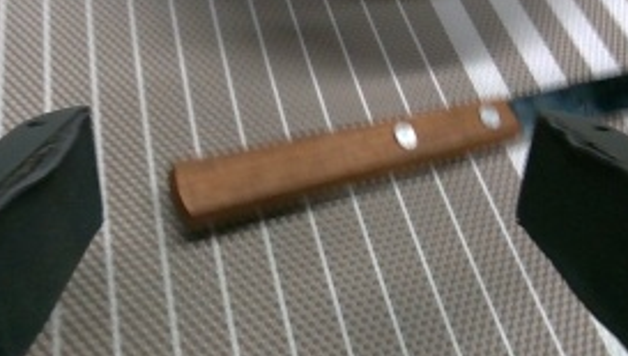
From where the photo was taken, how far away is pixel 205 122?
13.7 centimetres

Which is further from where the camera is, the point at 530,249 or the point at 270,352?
the point at 530,249

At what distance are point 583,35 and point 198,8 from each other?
0.439 feet

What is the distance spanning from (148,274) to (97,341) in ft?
0.06

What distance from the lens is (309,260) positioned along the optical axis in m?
0.13

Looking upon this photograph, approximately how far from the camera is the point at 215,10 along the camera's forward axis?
0.15 meters

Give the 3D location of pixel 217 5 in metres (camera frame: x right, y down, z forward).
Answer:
(-0.031, -0.056, 0.155)

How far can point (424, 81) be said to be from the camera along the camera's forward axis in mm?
157

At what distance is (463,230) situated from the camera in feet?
0.45

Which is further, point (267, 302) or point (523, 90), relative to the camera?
point (523, 90)

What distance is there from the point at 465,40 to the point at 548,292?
8.3cm

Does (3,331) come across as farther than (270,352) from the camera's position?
No

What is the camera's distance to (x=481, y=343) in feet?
0.41

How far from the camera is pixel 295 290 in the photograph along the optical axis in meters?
0.12

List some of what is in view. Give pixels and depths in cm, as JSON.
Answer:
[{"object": "striped placemat", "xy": [251, 302], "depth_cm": 11.9}, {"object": "wooden-handled knife", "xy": [343, 159], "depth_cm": 13.0}]

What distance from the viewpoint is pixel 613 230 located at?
0.08 metres

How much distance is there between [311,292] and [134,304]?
4.2 centimetres

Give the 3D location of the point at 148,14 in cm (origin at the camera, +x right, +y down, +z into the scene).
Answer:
(-5.2, -5.1, 14.9)
